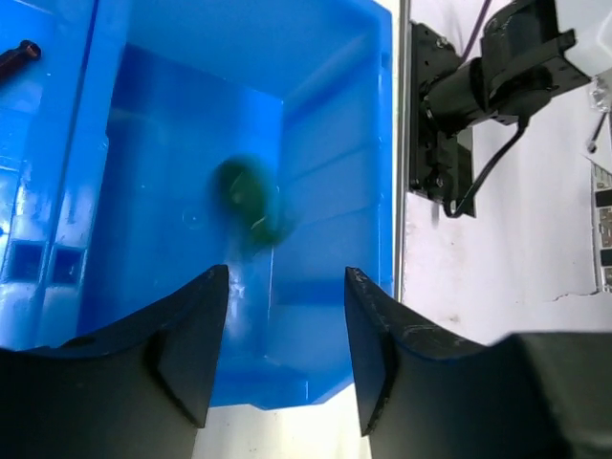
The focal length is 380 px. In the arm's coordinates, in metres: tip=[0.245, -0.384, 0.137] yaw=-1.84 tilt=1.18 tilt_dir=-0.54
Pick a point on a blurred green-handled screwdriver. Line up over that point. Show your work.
Blurred green-handled screwdriver: at (247, 201)
Going straight down, the gripper lands at: (192, 291)
Gap right in the picture: about 0.035 m
Gap up in the picture: about 0.068 m
Picture right, in the arm's axes = (cos(yaw), sin(yaw)) = (cos(-1.84), sin(-1.84)) = (-0.266, -0.964)
Picture up, in the arm's axes = (-sin(yaw), cos(yaw)) = (0.964, -0.266)
Move = gap right * picture right + gap up * picture up = 0.035 * (-0.266, -0.964) + 0.068 * (0.964, -0.266) = (0.056, -0.052) m
New position = tip + move = (0.245, -0.384) + (0.056, -0.052) = (0.301, -0.436) m
Length of the move = sqrt(0.056^2 + (-0.052)^2) = 0.076 m
Lined up to begin with (within 0.02 m)? 0.076 >= 0.02, so no
